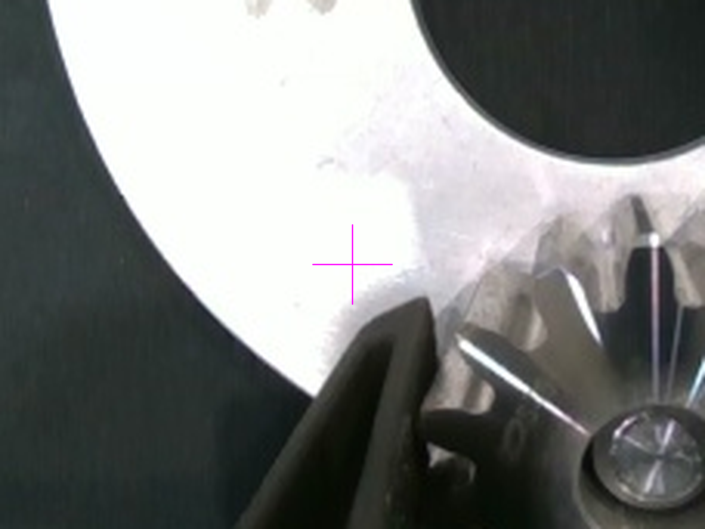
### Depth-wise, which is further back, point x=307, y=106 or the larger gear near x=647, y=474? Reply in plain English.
Point x=307, y=106 is the more distant one.

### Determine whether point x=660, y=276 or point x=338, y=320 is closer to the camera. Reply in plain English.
Going with point x=660, y=276.

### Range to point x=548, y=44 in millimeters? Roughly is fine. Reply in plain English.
The depth is 128mm.

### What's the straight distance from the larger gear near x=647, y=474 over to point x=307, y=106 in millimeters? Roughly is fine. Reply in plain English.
Around 62mm.

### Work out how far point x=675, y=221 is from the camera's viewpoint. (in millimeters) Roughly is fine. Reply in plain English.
Around 119mm.

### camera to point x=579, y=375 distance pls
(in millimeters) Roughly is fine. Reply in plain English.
Somewhere near 100mm.

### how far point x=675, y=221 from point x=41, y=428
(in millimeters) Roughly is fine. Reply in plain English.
I get 96mm.

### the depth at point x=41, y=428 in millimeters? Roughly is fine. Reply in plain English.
Roughly 156mm from the viewpoint.

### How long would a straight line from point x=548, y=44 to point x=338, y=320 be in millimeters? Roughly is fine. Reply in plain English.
About 44mm apart.

